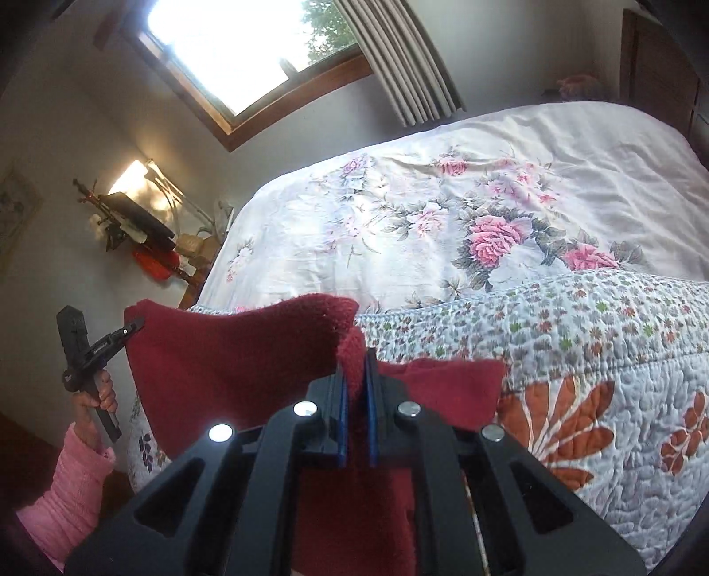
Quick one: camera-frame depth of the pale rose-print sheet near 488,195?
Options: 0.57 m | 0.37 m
0.57 m
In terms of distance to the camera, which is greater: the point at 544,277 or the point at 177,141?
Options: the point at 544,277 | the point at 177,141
the point at 177,141
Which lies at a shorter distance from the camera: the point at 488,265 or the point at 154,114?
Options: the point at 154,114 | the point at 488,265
the point at 488,265
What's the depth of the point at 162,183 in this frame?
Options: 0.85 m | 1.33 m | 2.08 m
2.08 m
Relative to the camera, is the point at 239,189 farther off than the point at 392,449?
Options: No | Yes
Yes
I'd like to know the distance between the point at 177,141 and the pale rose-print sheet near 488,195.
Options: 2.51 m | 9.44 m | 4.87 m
2.51 m
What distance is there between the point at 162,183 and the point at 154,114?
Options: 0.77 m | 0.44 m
0.77 m
